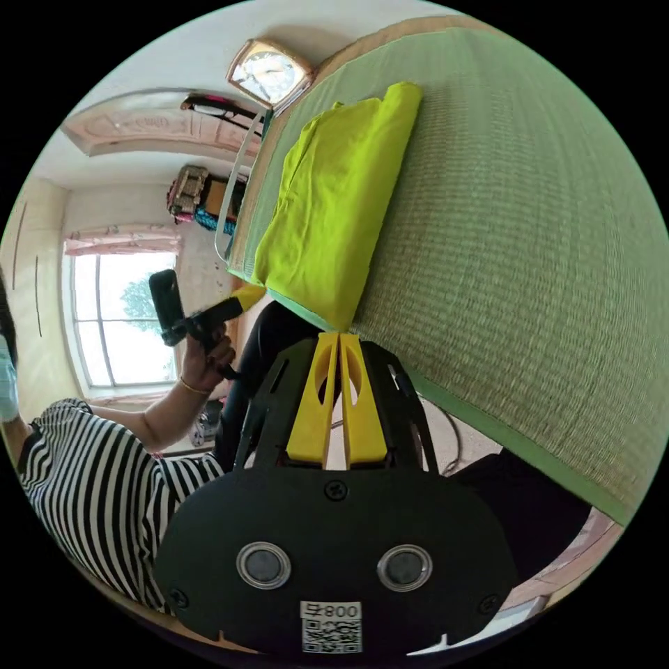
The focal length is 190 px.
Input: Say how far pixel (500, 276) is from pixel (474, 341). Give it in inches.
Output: 2.1
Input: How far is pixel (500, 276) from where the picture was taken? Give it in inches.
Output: 4.4
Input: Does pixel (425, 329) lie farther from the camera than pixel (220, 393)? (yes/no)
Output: No
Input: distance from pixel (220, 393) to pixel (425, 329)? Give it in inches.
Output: 148.4
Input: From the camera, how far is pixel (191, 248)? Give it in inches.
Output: 83.0
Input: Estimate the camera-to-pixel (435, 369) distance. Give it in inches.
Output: 5.9
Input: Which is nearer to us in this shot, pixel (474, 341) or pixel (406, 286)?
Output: pixel (474, 341)
